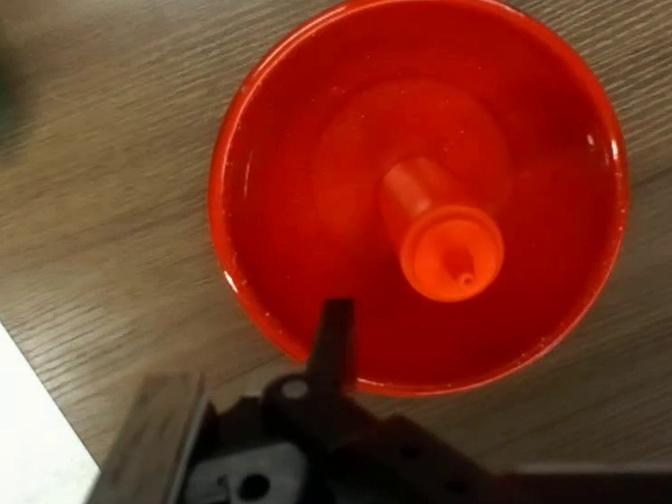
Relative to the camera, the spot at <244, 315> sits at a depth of 32 cm.
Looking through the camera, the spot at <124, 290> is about 32 cm away.
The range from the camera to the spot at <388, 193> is 28 cm.
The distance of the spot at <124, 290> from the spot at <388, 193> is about 13 cm.
